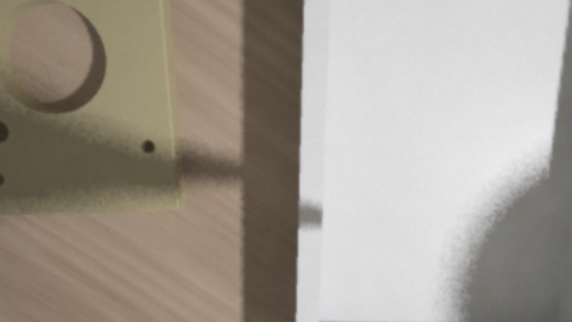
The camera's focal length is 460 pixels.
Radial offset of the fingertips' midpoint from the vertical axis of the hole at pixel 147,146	63 mm
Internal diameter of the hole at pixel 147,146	4 mm
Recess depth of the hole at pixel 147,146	7 mm
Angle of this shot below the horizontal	78°
